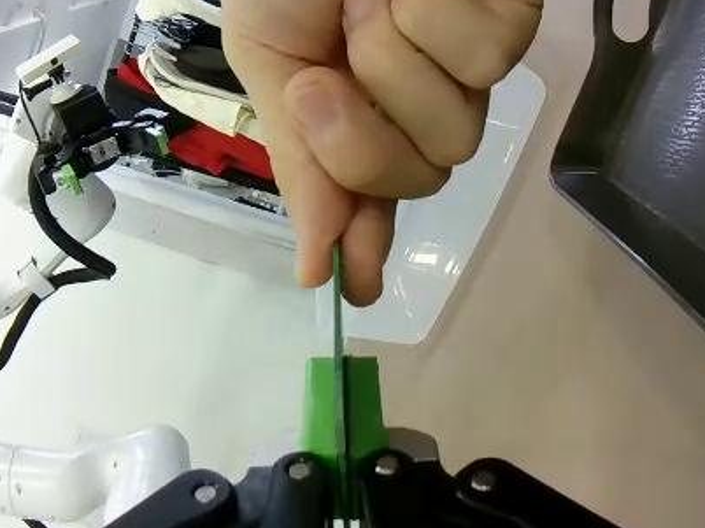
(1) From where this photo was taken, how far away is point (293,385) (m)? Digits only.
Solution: 1.987
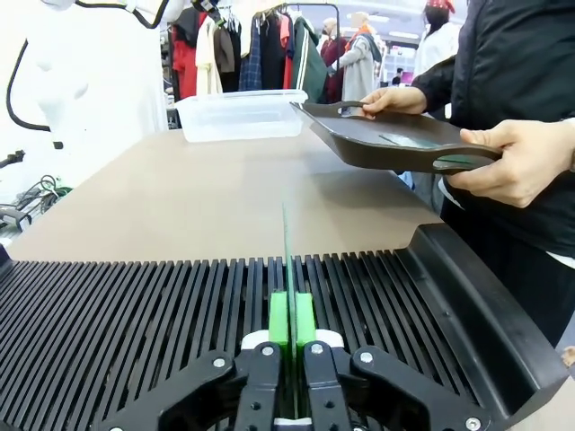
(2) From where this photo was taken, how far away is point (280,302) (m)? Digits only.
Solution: 0.138
